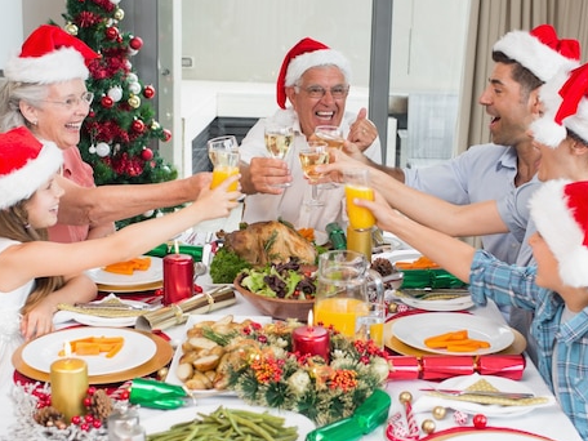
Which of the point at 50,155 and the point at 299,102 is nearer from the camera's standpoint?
the point at 50,155

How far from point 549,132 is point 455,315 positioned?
1.66 ft

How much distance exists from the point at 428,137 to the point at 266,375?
370cm

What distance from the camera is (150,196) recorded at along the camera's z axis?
267 centimetres

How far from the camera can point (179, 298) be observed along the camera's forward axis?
7.34ft

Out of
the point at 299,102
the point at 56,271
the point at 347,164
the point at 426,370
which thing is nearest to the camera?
the point at 426,370

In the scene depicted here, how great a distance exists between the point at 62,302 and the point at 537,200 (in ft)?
3.72

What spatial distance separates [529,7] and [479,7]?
25 cm

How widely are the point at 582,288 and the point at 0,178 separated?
1325 mm

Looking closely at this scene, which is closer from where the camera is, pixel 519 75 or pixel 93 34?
pixel 519 75

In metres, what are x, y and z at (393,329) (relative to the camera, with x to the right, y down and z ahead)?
(0.23, 0.25, 2.09)

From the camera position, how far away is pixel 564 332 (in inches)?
72.8

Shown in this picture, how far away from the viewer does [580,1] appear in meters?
4.59

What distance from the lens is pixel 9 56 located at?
3.00 meters

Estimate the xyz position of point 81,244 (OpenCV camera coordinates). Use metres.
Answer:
(-0.49, 0.06, 2.11)

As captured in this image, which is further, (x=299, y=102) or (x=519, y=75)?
(x=299, y=102)

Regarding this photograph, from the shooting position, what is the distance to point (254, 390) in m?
1.59

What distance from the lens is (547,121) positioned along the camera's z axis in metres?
2.25

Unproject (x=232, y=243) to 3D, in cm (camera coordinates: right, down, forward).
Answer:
(-16, 6, 241)

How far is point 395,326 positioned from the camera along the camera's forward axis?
2.11m

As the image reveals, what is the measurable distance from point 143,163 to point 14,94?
155cm

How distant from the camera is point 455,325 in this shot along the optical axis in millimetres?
2130

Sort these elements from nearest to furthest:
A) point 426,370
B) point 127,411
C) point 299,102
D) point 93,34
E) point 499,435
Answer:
point 127,411 < point 499,435 < point 426,370 < point 299,102 < point 93,34
